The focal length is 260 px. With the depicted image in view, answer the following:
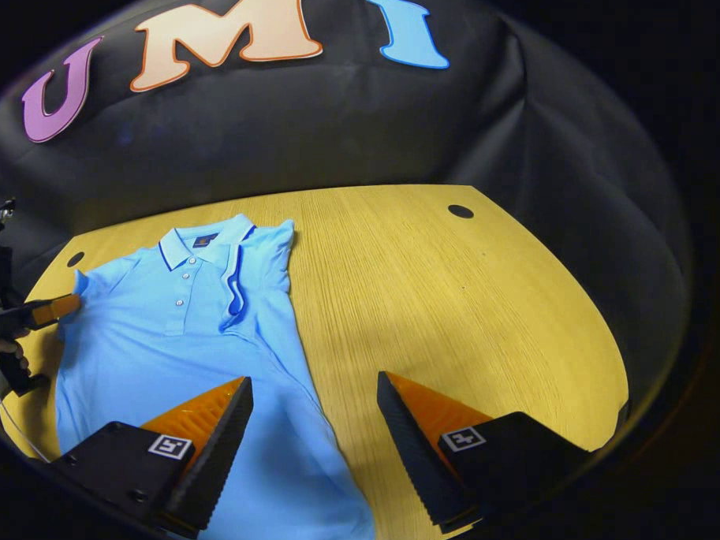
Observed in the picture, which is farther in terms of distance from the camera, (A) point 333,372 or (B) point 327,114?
(B) point 327,114

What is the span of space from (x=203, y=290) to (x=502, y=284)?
0.400 metres

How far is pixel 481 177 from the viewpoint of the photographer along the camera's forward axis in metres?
0.619

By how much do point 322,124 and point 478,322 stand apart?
1.477ft

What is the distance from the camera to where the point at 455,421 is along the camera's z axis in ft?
0.286

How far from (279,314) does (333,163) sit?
1.236 ft

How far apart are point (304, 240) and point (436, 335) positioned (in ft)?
0.775

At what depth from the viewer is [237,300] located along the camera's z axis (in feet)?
0.800

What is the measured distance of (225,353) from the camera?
0.686ft

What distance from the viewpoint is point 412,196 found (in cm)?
50.5

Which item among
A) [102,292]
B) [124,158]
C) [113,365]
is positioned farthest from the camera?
[124,158]

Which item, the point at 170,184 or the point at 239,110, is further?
the point at 170,184

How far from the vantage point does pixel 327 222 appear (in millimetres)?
404

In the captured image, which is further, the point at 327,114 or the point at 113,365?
the point at 327,114

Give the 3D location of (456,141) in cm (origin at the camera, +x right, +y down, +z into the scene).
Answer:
(25.3, -34.9, 51.1)

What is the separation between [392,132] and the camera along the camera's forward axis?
451mm

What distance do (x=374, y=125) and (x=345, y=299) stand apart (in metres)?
0.398

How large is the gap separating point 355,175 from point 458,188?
267 millimetres

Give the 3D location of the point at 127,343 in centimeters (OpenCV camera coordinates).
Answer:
(-26.0, 9.8, 18.4)

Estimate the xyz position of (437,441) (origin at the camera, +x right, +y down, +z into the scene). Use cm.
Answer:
(3.4, 7.4, 7.3)

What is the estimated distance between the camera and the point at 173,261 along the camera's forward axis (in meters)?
0.306

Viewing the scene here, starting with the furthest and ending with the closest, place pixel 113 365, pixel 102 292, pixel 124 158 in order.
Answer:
pixel 124 158
pixel 102 292
pixel 113 365

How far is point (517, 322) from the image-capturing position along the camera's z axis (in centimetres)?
26.8
